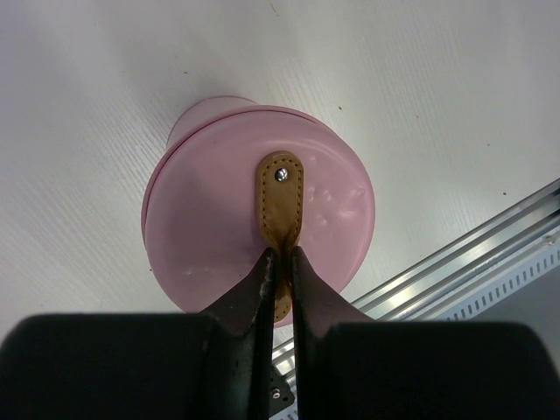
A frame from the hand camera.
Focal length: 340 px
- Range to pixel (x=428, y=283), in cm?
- ~41.6 cm.
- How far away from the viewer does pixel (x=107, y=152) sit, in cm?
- ~27.4 cm.
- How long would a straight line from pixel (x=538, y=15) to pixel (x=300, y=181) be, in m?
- ~0.350 m.
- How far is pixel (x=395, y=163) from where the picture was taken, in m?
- ~0.345 m.
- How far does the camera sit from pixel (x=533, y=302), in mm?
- ~484 mm.
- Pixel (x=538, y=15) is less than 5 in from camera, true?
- No.
